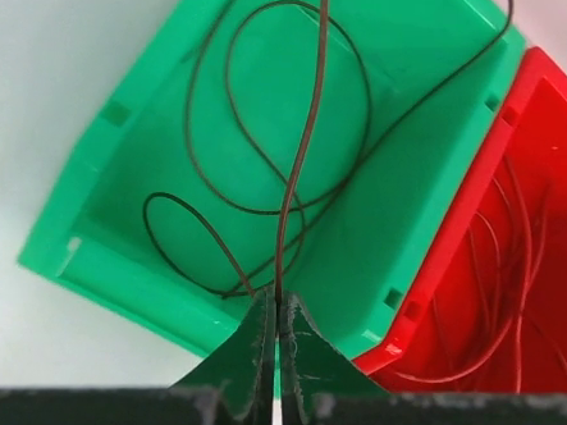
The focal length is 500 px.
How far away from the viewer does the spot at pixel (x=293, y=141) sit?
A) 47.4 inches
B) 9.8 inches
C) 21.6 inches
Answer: B
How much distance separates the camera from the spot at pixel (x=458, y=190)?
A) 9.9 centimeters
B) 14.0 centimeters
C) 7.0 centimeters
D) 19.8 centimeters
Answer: D
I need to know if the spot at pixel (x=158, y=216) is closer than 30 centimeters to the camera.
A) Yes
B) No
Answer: A
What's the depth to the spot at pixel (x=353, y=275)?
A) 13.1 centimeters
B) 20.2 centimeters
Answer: B
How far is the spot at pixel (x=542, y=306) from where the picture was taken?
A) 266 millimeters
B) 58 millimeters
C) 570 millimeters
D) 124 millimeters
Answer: A
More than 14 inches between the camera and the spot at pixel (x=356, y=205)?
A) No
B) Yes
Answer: A
